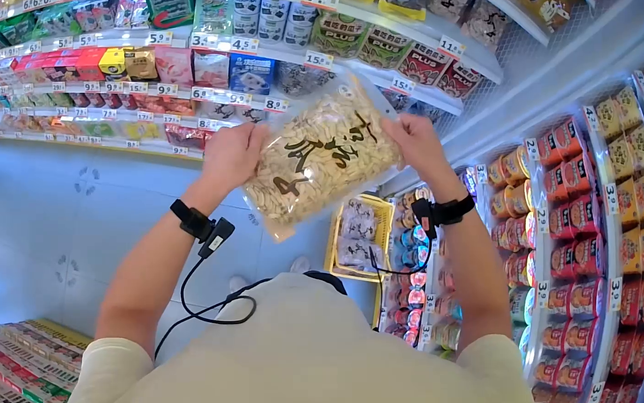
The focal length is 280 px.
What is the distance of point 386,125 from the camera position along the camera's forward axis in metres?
0.454

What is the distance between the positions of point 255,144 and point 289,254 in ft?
4.039

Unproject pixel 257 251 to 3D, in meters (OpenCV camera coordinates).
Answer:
(-0.369, 0.286, 1.571)

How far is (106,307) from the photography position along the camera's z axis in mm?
267

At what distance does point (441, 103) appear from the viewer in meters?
1.032

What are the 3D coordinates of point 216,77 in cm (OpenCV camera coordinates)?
(-37.9, -47.1, 93.3)

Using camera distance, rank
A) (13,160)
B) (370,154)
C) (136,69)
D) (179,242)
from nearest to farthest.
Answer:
(179,242) < (370,154) < (136,69) < (13,160)

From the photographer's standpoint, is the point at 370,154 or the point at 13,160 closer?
the point at 370,154

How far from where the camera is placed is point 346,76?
459mm

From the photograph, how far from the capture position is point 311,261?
170.1 cm

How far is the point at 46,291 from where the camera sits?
43.91 inches

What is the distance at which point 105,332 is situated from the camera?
25.8 centimetres

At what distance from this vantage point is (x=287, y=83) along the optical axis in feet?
3.282

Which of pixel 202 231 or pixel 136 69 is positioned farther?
pixel 136 69

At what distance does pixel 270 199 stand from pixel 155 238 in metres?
0.188

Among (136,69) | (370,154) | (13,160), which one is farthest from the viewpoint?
(13,160)

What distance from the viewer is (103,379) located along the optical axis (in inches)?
6.82

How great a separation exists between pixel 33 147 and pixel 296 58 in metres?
2.028

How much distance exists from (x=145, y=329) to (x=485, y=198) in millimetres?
1283

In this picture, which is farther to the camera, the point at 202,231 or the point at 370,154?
the point at 370,154

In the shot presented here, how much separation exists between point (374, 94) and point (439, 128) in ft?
2.794

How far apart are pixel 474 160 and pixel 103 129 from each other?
6.499 ft

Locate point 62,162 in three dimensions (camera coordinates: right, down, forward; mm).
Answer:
(-1781, -295, 1335)
